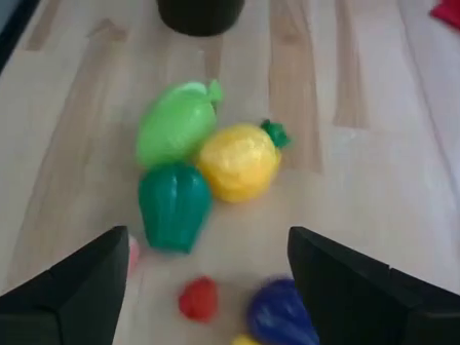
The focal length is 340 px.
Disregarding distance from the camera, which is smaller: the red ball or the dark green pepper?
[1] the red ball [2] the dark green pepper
[1]
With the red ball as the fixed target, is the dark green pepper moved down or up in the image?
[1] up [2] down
[2]
